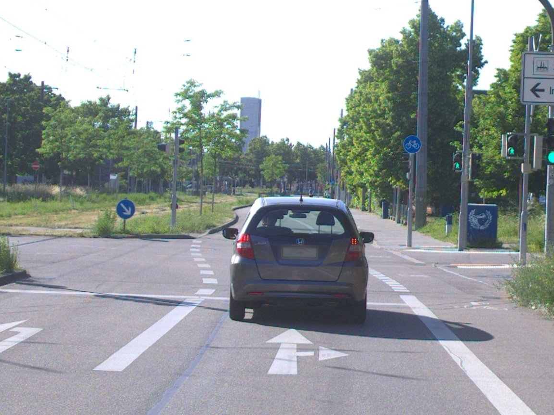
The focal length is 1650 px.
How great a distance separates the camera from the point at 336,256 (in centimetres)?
1880

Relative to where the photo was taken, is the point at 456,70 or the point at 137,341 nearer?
the point at 137,341

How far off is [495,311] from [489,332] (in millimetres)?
3761

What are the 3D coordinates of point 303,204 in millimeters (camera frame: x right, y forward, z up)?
(308, 19258, 34)

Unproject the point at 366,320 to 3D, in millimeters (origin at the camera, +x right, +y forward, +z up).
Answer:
(1055, 19416, -1319)

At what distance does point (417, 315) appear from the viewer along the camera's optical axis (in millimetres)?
21963

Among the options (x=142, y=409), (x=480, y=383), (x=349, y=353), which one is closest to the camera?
(x=142, y=409)

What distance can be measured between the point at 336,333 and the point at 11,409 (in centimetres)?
742

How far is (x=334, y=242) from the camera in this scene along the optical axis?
62.5 feet

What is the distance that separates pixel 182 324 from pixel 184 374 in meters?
5.09

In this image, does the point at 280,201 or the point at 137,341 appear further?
the point at 280,201

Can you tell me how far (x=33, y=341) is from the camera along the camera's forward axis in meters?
16.6

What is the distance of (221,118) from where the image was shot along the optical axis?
68.7m

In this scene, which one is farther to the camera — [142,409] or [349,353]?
[349,353]

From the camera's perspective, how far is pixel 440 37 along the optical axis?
241ft

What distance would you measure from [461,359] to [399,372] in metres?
1.47

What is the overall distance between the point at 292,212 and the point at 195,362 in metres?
4.42

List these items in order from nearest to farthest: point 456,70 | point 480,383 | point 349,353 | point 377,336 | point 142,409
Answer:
point 142,409, point 480,383, point 349,353, point 377,336, point 456,70

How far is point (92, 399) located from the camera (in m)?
12.3

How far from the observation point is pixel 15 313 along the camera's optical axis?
20.1m

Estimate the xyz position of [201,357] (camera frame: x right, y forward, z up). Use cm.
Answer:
(-71, 1561, -141)

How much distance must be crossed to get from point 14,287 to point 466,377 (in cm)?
1173

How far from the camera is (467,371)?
1483cm
